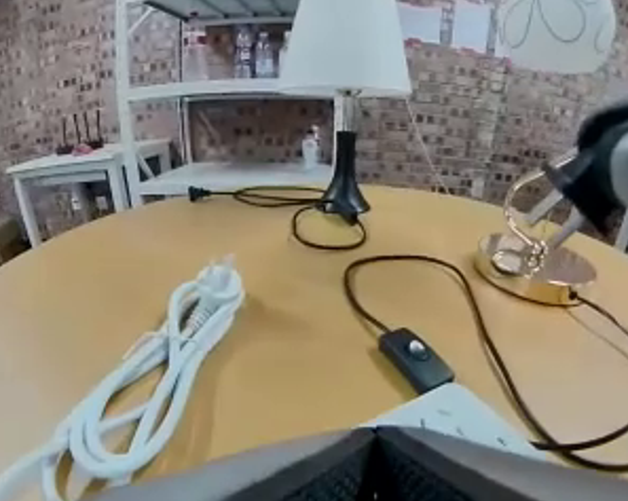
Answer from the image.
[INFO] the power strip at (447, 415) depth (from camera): 5.4 in.
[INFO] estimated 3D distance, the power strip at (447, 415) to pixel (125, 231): 20.1 in.
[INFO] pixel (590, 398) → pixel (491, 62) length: 82.3 in.
